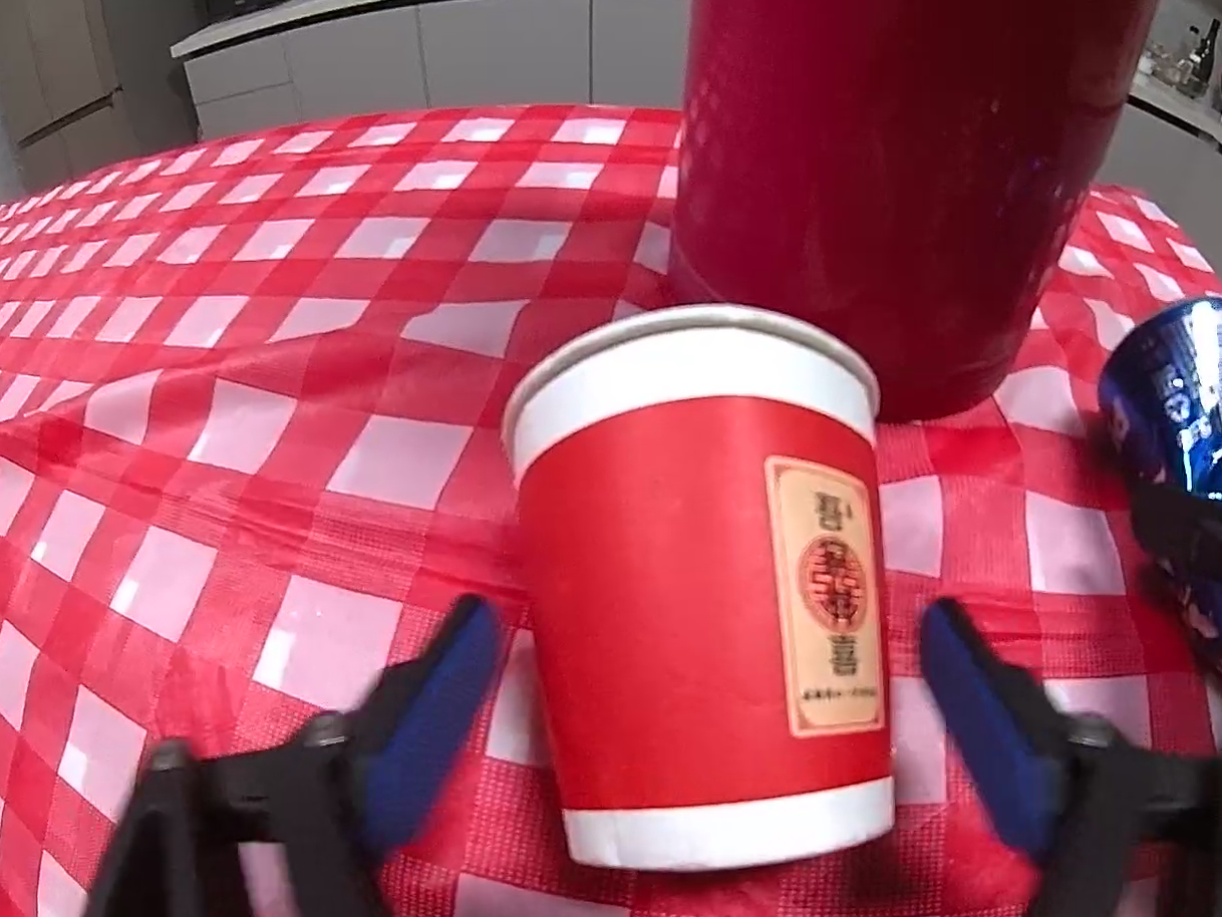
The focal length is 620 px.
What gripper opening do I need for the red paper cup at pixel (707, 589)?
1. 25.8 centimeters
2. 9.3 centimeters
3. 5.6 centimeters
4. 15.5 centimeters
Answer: 3. 5.6 centimeters
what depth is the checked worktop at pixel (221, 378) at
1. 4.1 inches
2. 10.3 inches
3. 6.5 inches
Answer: 3. 6.5 inches
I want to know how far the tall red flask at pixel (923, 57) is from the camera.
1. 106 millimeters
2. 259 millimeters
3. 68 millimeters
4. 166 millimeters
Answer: 1. 106 millimeters
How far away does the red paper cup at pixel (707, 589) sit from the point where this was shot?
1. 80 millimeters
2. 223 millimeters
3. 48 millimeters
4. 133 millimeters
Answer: 1. 80 millimeters
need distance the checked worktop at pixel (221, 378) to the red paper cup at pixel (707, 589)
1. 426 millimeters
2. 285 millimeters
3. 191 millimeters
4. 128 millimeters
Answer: 3. 191 millimeters
